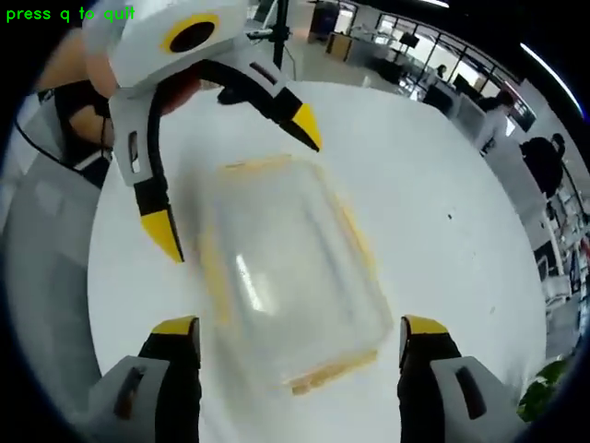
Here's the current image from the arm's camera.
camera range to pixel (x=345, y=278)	20 cm
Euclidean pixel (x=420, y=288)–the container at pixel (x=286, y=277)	17 cm
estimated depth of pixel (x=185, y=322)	9 cm
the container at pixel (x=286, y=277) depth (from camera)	19 cm
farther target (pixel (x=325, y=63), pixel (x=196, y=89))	Pixel (x=325, y=63)
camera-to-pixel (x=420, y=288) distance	21 cm
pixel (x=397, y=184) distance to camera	29 cm
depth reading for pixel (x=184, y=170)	24 cm
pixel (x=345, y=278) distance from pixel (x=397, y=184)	19 cm
